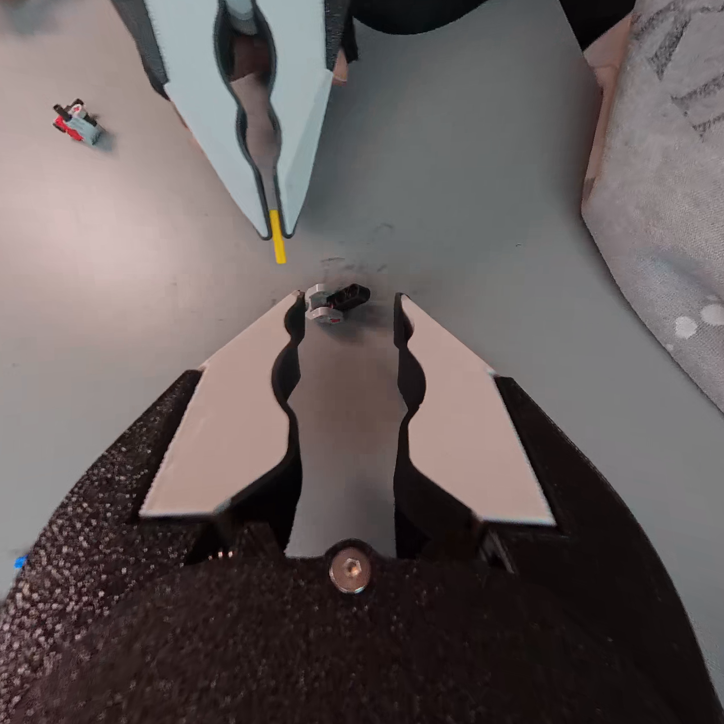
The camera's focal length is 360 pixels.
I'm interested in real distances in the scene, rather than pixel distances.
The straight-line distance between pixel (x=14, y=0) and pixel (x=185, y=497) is 17.8 in.
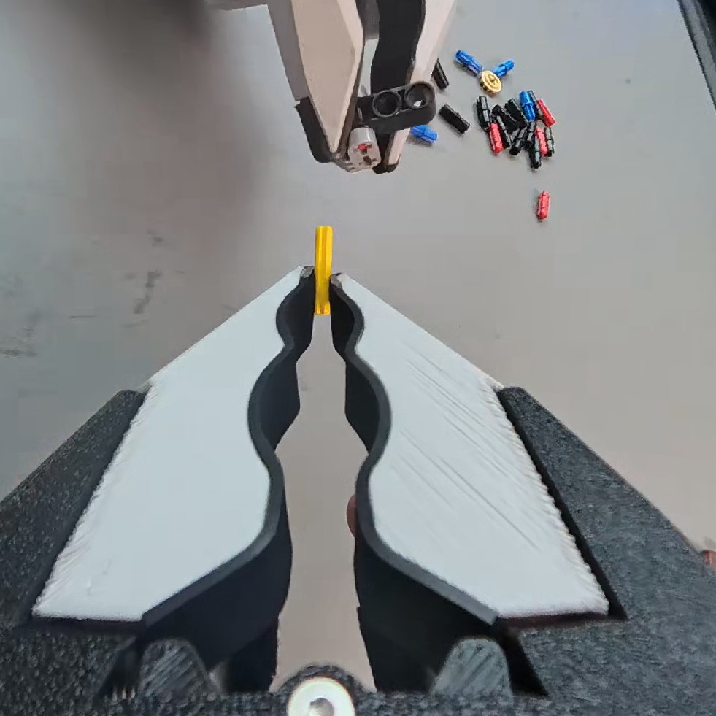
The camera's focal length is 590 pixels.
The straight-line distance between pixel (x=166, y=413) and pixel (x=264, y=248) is 5.0 in.
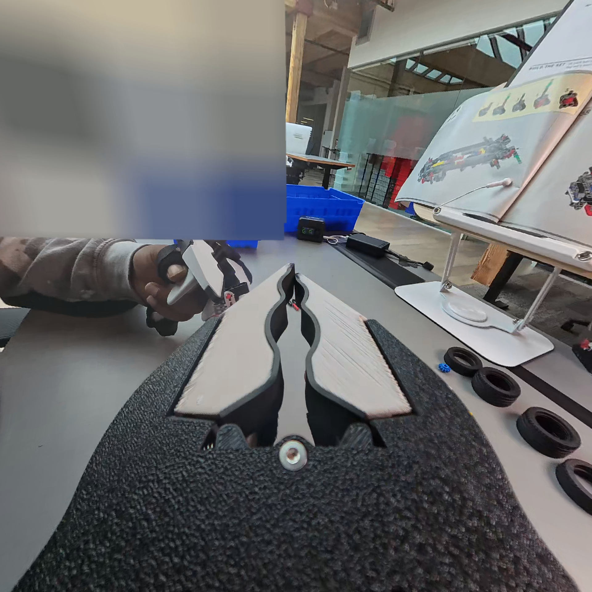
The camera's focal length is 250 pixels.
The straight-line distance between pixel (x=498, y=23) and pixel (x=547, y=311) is 142.0 in.
